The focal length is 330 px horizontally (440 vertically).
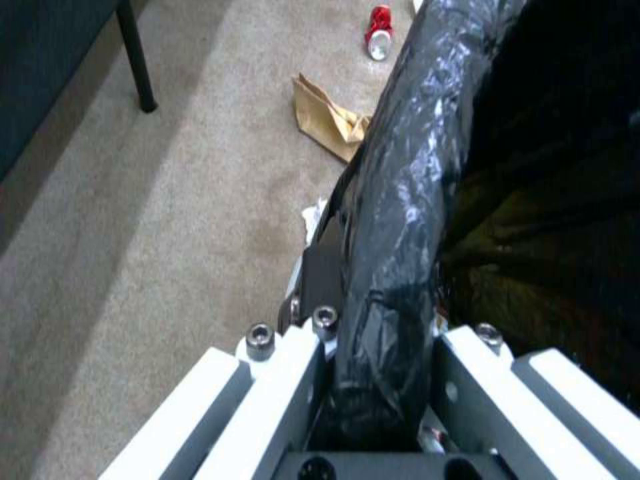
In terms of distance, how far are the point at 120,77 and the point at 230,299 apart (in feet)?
1.344

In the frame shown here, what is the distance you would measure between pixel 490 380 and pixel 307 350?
4.4cm

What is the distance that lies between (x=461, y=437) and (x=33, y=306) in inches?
21.30

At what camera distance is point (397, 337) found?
76 mm

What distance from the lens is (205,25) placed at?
0.720m

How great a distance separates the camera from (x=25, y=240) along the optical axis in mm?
461

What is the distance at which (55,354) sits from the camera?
412 mm

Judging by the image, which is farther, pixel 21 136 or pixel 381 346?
pixel 21 136

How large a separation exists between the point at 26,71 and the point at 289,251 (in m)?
0.345

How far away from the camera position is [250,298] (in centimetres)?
48.5

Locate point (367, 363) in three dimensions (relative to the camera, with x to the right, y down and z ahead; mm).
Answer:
(11, 22, 76)

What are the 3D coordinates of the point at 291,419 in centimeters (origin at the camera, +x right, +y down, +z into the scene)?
(-0.6, 3.1, 7.4)

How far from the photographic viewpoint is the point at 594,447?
0.066 meters

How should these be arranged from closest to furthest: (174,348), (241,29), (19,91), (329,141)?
(19,91), (174,348), (329,141), (241,29)

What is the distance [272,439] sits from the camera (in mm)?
65

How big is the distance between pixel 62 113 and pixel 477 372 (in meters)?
0.704

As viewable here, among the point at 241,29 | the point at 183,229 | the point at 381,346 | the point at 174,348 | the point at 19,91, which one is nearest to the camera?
the point at 381,346

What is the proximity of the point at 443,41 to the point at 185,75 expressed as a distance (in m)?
0.667

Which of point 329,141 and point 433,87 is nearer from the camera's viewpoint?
point 433,87

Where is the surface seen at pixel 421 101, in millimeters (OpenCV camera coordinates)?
(27, -27, 85)

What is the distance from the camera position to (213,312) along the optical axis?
469mm

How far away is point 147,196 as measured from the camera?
0.526 meters
